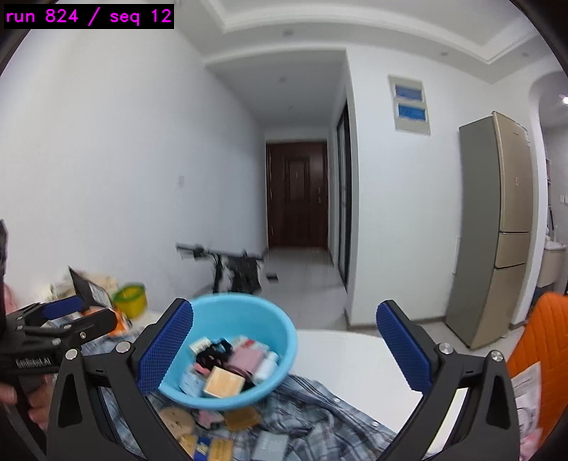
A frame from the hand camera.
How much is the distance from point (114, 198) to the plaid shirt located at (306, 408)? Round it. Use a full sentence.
From point (114, 198) to the plaid shirt located at (306, 408) it is 1.1 m.
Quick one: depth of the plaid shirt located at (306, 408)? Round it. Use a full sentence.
In camera coordinates, the plaid shirt located at (306, 408) has a depth of 0.3 m.
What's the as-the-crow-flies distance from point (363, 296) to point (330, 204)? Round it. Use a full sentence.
A string stretched from point (363, 296) to point (330, 204) would measure 2.5 m.
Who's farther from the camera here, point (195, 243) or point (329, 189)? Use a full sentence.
Of point (195, 243) and point (329, 189), the more remote from the camera is point (329, 189).
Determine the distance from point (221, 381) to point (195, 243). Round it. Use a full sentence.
Taking depth into account, point (221, 381) and point (195, 243) are 1.5 m apart.
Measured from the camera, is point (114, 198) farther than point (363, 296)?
Nope.
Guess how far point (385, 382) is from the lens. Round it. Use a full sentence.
The camera sees point (385, 382) at a depth of 0.4 m.
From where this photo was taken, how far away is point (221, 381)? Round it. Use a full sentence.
The distance from the camera to point (221, 381) is 0.3 m.
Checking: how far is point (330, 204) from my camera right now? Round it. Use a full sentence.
The depth of point (330, 204) is 3.9 m.
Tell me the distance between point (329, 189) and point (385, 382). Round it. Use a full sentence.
The Euclidean distance from point (329, 189) to point (385, 382) measures 4.0 m.
